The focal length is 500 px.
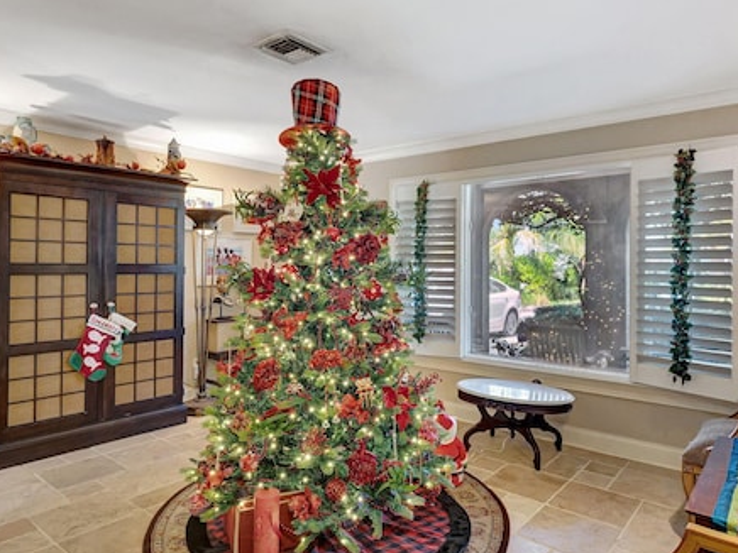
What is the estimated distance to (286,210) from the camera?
2.60 m

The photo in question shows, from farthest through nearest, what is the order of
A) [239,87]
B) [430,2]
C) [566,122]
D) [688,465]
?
[566,122] > [239,87] > [688,465] > [430,2]

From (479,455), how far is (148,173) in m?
3.40

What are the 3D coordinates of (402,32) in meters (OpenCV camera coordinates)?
(0.17, -1.21, 2.40)

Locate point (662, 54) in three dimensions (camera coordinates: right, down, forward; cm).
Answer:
(159, -120, 257)

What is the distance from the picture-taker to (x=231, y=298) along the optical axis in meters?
5.23

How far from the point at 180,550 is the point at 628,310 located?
10.5ft

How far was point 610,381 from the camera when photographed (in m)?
3.69

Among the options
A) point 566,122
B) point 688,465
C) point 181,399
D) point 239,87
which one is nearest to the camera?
point 688,465

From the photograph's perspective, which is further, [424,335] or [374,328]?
[424,335]

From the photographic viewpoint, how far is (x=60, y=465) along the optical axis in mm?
3560

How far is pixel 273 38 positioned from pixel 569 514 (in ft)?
9.87

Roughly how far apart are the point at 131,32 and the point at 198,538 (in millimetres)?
2540

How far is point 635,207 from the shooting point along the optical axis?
3471 mm

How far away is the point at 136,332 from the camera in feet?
13.6

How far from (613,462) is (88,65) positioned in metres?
4.25

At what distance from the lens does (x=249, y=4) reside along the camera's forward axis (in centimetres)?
215

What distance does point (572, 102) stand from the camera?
3376 mm

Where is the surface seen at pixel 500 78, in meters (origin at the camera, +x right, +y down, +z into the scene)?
(0.81, -1.22, 2.97)

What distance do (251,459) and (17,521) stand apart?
1.45 metres

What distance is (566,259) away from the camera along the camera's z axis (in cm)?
407

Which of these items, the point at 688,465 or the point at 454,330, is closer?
the point at 688,465

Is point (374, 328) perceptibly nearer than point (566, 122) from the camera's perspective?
Yes
